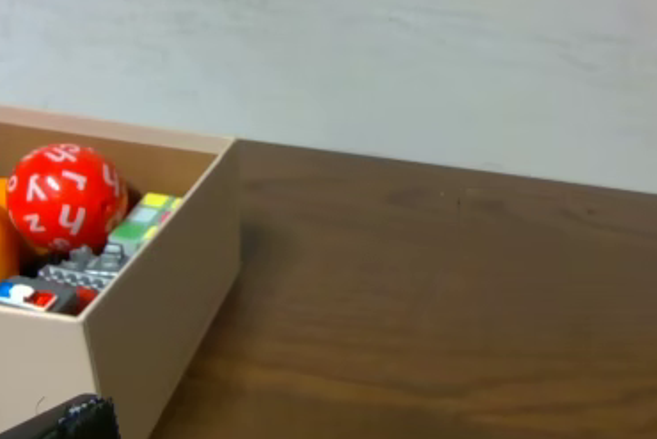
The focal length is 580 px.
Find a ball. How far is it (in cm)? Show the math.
Position in the image: (66, 192)
Endpoints: (64, 250), (68, 145)
Size in pixels = sqrt((68 - 64)^2 + (250 - 145)^2) = 105 px
True size ≈ 5.9 cm
Depth = focal length * true size / size in pixels = 580 * 5.9 / 105 = 32.6 cm
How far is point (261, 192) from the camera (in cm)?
52.3
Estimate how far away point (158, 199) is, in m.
0.374
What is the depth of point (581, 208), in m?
0.574
